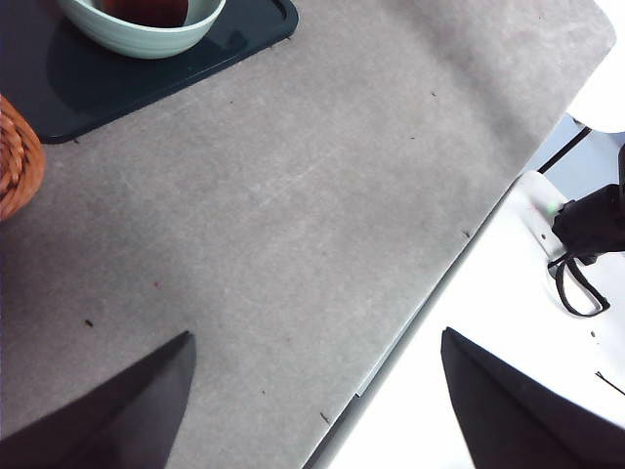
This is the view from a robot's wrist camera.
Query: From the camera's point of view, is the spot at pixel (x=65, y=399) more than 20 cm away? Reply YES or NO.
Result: YES
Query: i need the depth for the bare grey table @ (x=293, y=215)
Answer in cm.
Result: 34.5 cm.
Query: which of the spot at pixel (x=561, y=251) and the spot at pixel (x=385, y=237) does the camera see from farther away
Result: My answer is the spot at pixel (x=561, y=251).
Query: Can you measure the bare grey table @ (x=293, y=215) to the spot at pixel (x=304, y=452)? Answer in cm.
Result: That's roughly 16.6 cm.
